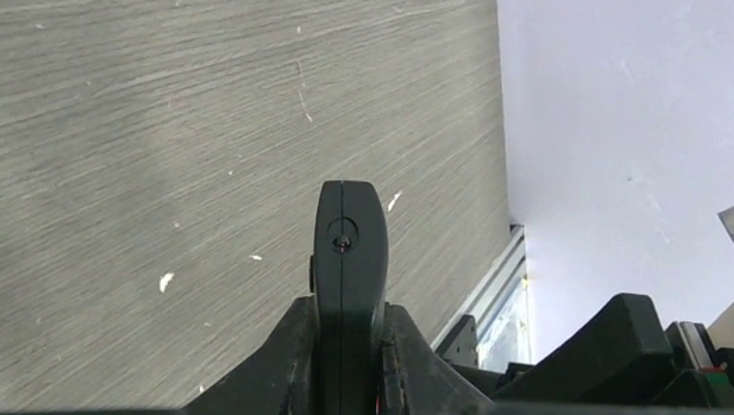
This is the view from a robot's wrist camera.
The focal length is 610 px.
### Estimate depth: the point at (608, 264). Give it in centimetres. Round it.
About 75 centimetres

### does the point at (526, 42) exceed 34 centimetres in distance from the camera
Yes

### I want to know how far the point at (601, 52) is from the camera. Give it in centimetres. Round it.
About 66 centimetres

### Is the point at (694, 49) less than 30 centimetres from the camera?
No

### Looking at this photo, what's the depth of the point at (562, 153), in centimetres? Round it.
About 72 centimetres

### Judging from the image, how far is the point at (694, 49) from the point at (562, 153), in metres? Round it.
About 0.17 metres

